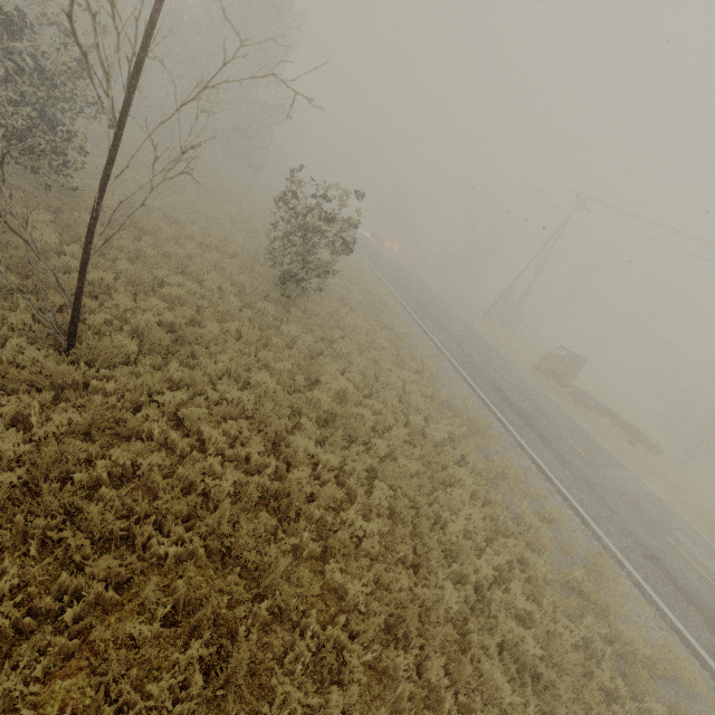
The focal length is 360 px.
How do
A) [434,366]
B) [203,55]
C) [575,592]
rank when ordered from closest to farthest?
[575,592] → [434,366] → [203,55]

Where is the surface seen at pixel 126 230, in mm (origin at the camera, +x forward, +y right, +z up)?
(13414, -8656, 4758)

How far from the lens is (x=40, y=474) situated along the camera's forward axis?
15.9ft

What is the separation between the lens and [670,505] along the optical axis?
597 inches

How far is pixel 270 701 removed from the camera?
4.25m

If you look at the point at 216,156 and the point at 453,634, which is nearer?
the point at 453,634

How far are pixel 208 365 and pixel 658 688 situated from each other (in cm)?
1115

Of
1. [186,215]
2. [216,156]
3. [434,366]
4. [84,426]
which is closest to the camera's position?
[84,426]

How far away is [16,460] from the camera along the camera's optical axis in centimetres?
516

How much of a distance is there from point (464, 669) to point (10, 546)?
6.19m

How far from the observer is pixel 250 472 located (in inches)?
271

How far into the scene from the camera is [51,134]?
35.5 feet

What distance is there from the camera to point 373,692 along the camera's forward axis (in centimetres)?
481

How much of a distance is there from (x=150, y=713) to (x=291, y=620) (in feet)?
5.94

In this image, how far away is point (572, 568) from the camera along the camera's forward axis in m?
7.97

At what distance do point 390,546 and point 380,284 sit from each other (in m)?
20.4

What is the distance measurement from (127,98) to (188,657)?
7.53 metres

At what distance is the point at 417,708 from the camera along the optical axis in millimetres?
4879

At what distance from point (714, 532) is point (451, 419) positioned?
13.1 m

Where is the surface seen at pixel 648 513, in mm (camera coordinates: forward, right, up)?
(12711, 10347, -5541)

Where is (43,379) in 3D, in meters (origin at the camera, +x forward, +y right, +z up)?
(6.08, -5.35, -0.37)

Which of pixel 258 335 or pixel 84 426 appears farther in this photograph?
pixel 258 335

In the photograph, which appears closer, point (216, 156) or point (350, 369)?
point (350, 369)
